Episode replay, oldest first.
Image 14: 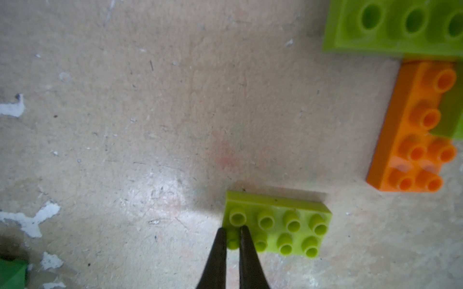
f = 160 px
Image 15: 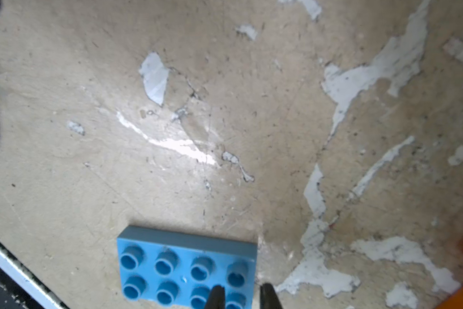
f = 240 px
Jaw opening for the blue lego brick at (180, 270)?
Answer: approx. 0.033 m
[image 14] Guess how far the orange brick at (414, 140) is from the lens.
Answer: approx. 0.083 m
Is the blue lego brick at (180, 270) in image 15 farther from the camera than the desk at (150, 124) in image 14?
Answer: yes
